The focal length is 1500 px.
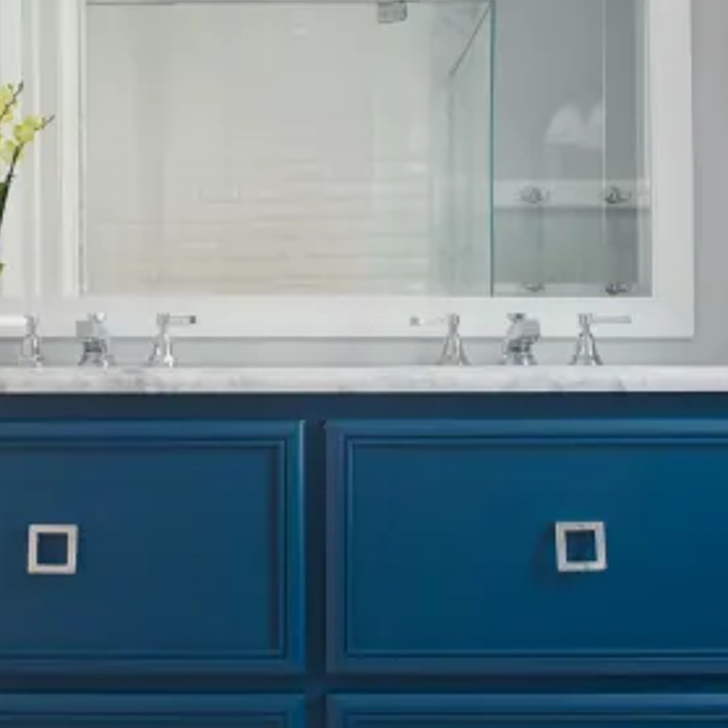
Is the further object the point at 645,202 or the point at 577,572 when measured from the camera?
the point at 645,202

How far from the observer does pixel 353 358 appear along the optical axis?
2.33m

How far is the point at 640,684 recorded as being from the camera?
1871 mm

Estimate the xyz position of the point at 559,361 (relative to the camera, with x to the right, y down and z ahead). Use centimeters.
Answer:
(30, 0, 234)

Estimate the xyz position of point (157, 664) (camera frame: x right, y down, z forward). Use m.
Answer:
(-0.25, 0.37, 1.82)

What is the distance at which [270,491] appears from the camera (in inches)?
72.0

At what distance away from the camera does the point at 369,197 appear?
91.2 inches

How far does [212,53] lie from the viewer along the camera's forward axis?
7.58 feet

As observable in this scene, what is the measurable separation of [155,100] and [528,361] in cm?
70

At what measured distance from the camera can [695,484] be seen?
73.1 inches

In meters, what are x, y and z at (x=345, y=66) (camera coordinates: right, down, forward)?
(-0.03, -0.46, 2.31)

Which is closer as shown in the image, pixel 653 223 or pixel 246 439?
pixel 246 439

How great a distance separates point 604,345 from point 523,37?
49 cm

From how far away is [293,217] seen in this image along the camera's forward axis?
2.31 m

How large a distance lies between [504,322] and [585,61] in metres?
0.43

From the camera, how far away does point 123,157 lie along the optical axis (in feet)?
7.55

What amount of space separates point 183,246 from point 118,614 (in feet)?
2.24

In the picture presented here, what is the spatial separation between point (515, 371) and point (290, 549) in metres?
0.35

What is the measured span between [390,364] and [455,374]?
511 mm

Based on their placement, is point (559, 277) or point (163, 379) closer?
point (163, 379)

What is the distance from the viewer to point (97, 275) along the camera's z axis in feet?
7.55
